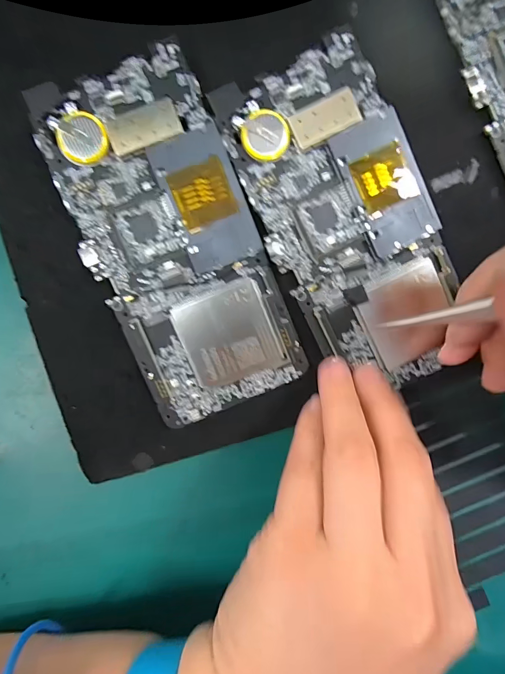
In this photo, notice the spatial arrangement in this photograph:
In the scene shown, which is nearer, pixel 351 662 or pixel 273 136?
pixel 351 662

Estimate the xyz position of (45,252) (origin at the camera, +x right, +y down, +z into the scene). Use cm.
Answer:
(-9.1, -3.7, 16.1)

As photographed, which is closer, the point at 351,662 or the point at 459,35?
the point at 351,662

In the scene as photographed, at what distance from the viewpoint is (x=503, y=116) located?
0.547 ft

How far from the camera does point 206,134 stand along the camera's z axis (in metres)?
0.155

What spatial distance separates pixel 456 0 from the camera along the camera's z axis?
16.0 centimetres

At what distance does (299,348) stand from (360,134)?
9.9cm

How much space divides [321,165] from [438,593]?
6.52 inches

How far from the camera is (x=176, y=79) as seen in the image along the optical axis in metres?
0.154

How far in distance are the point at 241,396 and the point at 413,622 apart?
101mm

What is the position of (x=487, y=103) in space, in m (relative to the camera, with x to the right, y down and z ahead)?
(0.107, -0.106, 0.166)

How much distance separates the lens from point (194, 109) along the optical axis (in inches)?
6.18

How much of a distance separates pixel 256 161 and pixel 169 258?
5.7 centimetres

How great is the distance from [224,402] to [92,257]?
0.088 m

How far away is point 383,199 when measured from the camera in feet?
0.536

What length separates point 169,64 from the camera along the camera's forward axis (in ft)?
0.503

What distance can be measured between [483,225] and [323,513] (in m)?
0.153

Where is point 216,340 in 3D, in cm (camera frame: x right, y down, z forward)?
(-1.7, 0.1, 16.6)

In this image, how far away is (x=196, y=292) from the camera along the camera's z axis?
16.6cm

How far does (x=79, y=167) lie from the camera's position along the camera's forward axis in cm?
15.6

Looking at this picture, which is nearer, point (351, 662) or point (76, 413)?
point (351, 662)
